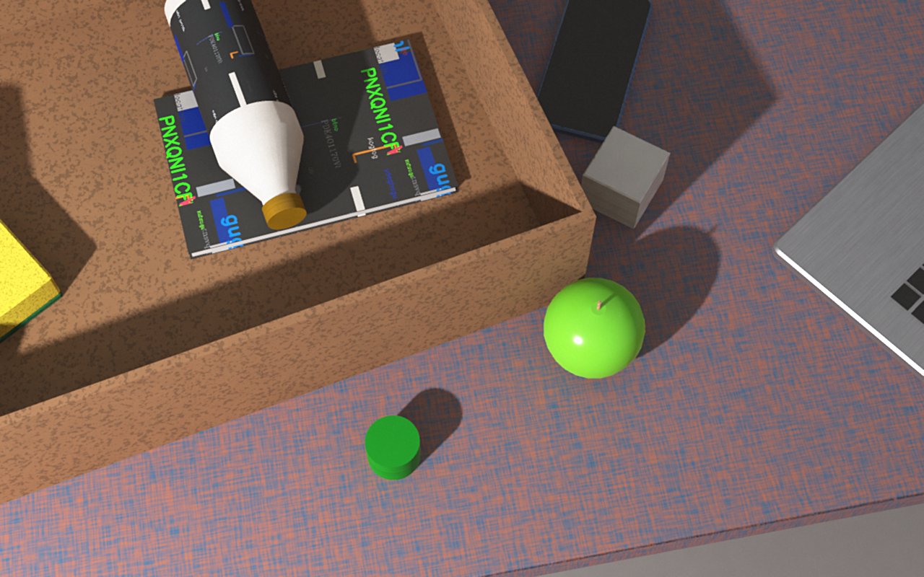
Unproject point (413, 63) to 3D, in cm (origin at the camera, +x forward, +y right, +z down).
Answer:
(109.1, -3.9, -18.3)

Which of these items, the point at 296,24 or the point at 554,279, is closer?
the point at 554,279

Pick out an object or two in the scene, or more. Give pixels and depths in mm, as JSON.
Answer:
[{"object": "bottle", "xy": [242, 101], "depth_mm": 994}, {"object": "book", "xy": [343, 153], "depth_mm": 1054}]

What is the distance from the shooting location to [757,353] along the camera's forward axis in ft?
3.265

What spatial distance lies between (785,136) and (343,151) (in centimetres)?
35.2

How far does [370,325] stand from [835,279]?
35.4 cm

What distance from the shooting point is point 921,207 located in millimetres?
1035

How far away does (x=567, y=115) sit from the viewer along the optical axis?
1076 mm

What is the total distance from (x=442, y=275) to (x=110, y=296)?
0.908 feet

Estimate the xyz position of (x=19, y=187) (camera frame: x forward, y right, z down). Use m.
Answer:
(1.052, -0.345, -0.079)

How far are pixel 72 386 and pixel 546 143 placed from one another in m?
0.385

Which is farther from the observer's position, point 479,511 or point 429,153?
point 429,153

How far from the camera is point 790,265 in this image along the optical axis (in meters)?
1.017

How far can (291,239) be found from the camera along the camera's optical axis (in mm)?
1032

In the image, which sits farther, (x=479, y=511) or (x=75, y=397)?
(x=479, y=511)

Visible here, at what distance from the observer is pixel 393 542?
93.3 cm

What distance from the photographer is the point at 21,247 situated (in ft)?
3.250

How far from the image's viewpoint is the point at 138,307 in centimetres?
100.7
